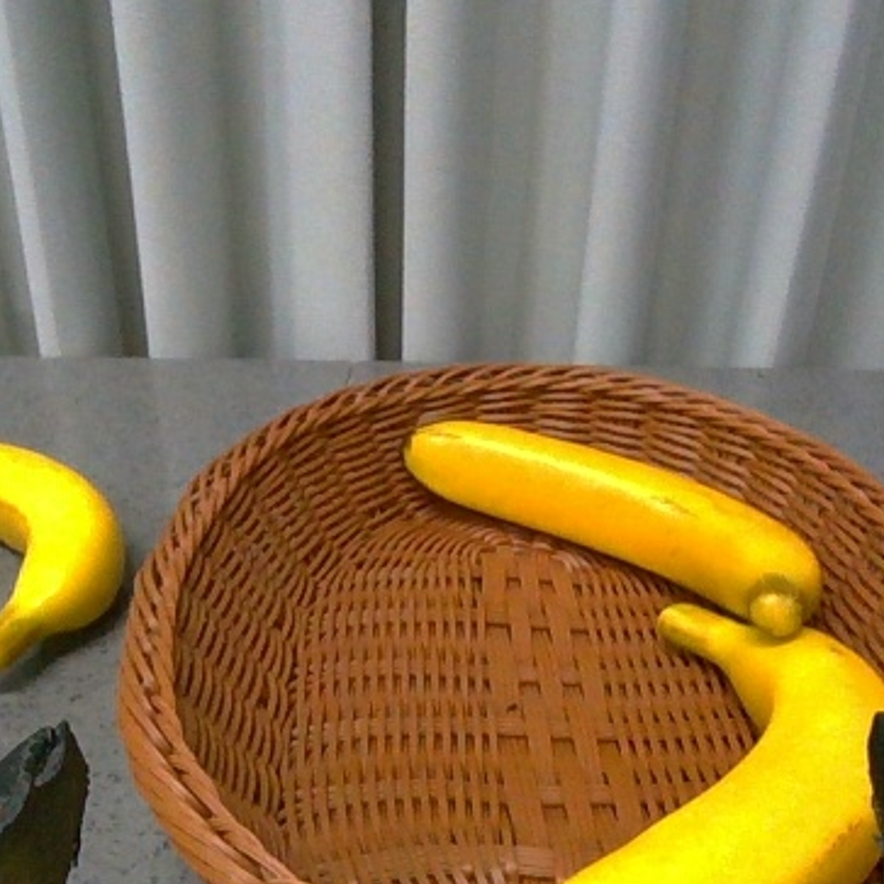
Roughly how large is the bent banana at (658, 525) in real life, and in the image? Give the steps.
Actual span ≈ 17.5 cm
Edges: (420, 426), (820, 593)
Span in pixels = √((820 - 420)² + (593 - 426)²) = 433 px
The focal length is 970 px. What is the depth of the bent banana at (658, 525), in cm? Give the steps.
Depth = focal length · actual span / span in pixels = 970 · 17.5 / 433 = 39.2 cm
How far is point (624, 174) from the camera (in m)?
0.585
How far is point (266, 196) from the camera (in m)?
0.618
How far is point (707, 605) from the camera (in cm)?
37.3
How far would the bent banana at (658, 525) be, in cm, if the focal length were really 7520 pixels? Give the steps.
Depth = focal length · actual span / span in pixels = 7520 · 17.5 / 433 = 303.9 cm
